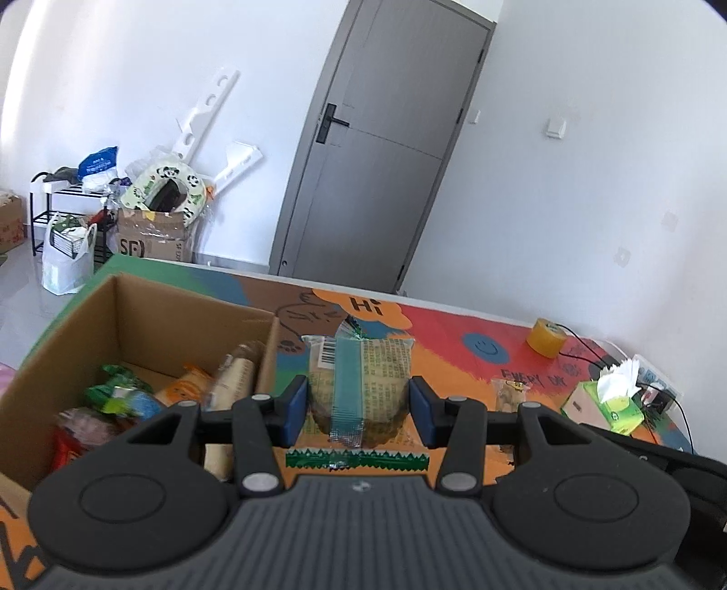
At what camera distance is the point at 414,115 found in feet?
5.333

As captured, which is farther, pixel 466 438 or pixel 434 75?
pixel 434 75

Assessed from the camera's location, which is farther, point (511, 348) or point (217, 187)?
point (217, 187)

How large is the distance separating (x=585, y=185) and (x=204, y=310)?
1.155 m

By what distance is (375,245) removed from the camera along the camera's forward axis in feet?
6.517

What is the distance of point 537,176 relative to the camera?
3.675 feet

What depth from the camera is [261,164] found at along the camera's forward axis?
159.5cm

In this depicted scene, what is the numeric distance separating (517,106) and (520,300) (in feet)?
2.948

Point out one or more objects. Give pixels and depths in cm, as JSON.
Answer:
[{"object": "counter", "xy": [455, 336], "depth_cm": 53.1}, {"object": "open brown cardboard box", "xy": [150, 313], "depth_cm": 23.7}]

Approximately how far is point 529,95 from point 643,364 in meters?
1.209

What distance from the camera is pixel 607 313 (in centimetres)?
78.7

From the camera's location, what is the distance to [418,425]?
115mm

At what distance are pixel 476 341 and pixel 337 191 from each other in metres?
1.435

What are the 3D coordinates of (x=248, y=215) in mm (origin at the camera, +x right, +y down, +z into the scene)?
(-603, -478, 1715)

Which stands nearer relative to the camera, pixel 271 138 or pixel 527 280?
pixel 527 280

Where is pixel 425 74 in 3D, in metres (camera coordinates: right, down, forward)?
(0.350, -1.245, 1.508)

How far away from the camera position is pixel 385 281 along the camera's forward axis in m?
2.126

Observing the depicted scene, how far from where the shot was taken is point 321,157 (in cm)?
165.2
